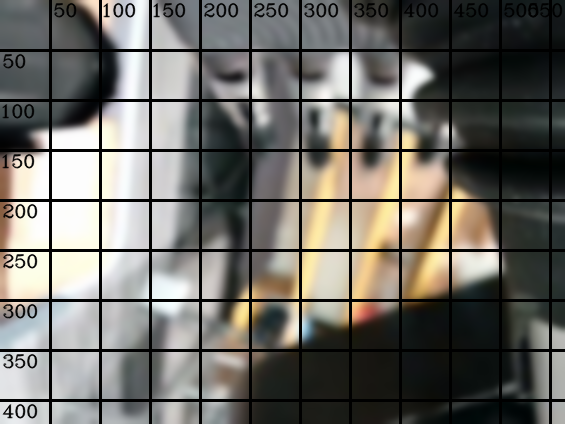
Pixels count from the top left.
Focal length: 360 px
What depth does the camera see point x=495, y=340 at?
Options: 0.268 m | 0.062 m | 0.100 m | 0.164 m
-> 0.164 m
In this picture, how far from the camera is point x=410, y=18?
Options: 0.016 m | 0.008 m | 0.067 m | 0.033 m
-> 0.067 m
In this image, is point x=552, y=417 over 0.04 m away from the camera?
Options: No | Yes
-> Yes
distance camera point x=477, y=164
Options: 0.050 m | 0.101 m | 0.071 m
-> 0.071 m
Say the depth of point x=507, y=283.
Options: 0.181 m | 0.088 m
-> 0.088 m
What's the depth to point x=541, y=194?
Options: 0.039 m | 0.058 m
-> 0.058 m
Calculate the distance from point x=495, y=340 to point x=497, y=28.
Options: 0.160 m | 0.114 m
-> 0.160 m
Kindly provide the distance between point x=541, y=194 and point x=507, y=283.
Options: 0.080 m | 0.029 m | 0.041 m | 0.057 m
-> 0.041 m
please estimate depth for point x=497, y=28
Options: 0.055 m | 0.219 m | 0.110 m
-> 0.055 m
